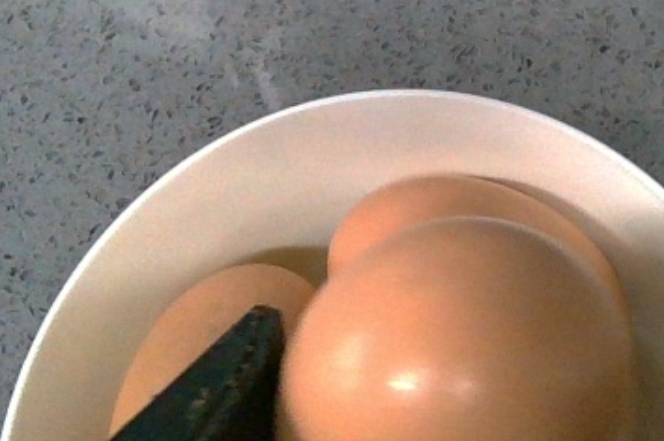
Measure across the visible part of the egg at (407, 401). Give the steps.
Physical size ~ 4.5 cm
Opposite edges: (279, 401), (633, 401)
Size in the image = 633 - 279 = 354 px
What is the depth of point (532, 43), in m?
0.194
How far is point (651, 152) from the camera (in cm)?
17.6
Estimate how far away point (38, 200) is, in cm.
18.5
